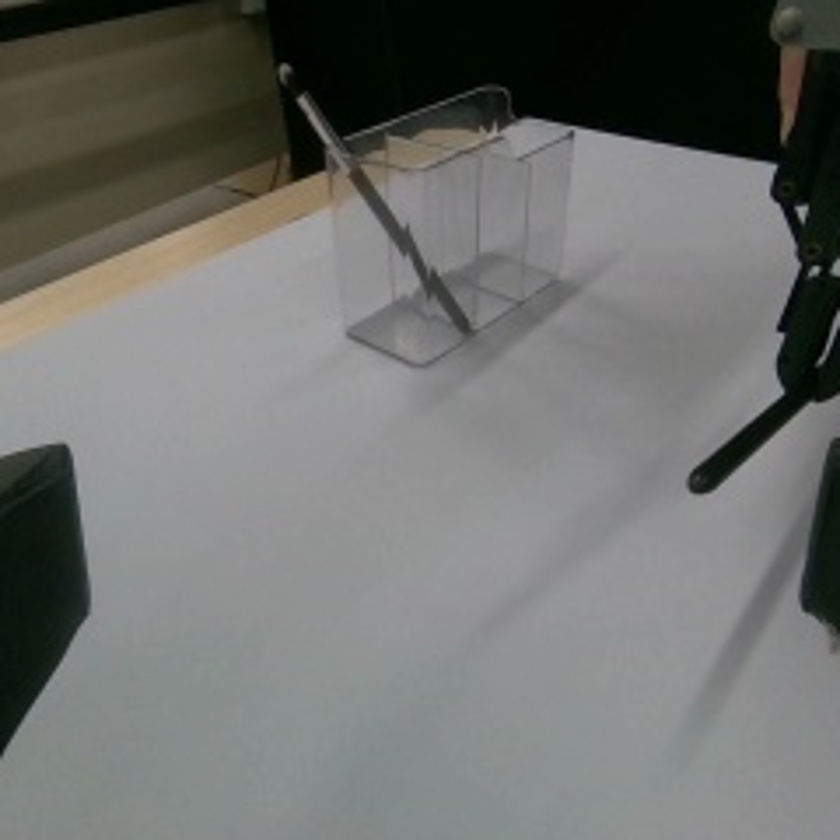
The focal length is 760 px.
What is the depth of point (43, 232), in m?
1.479
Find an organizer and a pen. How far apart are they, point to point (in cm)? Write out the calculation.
Organizer: pixel (467, 166), depth ≈ 33.8 cm
Pen: pixel (400, 236), depth ≈ 34.3 cm
Offset across the image ≈ 4.2 cm
Depth offset = 34.3 − 33.8 = 0.5 cm
Total distance = √(offset across the image² + depth offset²) = √(4.2² + 0.5²) = 4.2 cm
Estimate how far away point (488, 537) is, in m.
0.286
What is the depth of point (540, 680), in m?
0.237
